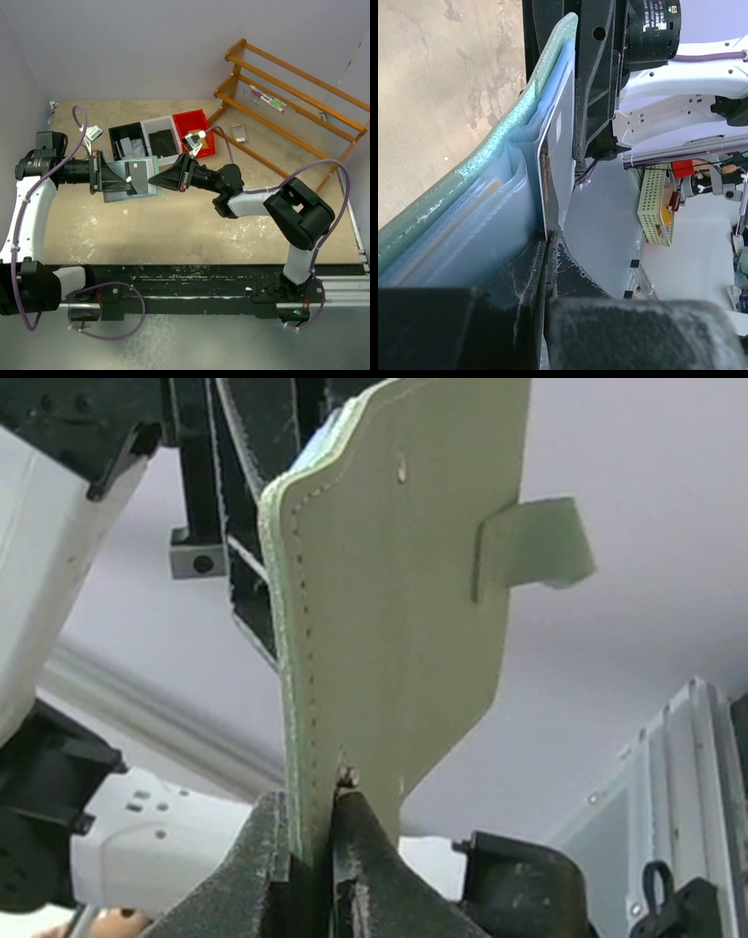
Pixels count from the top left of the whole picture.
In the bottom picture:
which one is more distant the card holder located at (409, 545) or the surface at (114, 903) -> the surface at (114, 903)
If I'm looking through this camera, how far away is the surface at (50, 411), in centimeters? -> roughly 31.5 centimeters
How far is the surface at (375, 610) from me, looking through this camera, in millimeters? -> roughly 135 millimeters
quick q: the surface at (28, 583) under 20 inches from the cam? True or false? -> true
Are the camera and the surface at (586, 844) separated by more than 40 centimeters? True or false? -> true
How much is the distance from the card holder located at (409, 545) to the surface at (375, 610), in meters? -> roughly 0.019 meters
